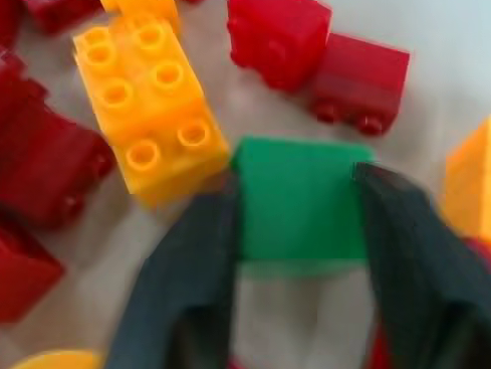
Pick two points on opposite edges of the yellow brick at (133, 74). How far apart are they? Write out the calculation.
Physical span ~ 2.8 cm
Opposite edges: (88, 92), (183, 56)
Span in the image = sqrt((183 - 88)**2 + (92 - 56)**2) = 102 px
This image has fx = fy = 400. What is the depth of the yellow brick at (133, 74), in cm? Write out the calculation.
Distance = focal length * physical span / span in the image = 400 * 2.8 / 102 = 11.0 cm
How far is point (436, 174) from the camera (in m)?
0.14
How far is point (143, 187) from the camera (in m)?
0.10
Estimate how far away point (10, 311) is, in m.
0.10
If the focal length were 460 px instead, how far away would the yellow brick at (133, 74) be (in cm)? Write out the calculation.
Distance = focal length * physical span / span in the image = 460 * 2.8 / 102 = 12.6 cm
